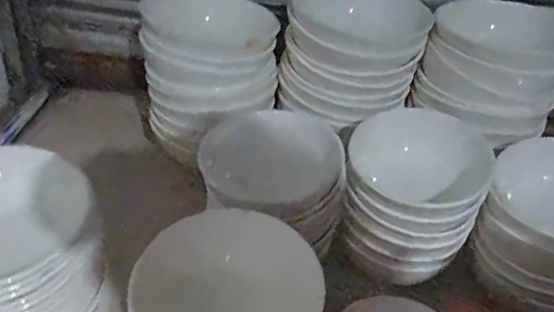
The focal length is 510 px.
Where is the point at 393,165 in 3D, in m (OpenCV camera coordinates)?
(0.135, 0.011, 0.600)

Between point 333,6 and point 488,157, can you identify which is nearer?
point 488,157

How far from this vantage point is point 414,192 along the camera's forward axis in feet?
1.951

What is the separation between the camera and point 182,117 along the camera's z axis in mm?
679

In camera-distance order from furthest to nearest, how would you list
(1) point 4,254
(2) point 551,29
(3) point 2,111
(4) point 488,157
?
(3) point 2,111, (2) point 551,29, (4) point 488,157, (1) point 4,254

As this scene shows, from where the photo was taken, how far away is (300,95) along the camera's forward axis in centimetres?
67.3

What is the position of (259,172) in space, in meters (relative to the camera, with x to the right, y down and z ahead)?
(-0.021, 0.020, 0.615)

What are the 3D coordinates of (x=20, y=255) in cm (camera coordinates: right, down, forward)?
(-20.3, 7.9, 40.6)

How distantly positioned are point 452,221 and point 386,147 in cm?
11.8

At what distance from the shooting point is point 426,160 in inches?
23.32

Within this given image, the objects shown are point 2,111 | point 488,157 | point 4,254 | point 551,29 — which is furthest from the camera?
point 2,111

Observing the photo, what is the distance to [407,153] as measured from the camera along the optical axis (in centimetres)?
59.6

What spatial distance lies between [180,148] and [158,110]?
2.32 inches

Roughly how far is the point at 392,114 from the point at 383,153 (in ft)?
0.154

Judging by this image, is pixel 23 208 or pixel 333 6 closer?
pixel 23 208

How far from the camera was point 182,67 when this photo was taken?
657mm

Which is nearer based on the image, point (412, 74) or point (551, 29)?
point (412, 74)

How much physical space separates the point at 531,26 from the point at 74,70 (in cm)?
73.9

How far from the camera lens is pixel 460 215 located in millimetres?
522

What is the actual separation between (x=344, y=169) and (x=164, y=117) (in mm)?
274

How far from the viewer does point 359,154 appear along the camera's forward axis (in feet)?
1.983

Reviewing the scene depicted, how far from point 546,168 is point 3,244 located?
0.566m

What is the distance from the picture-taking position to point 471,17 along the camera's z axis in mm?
792
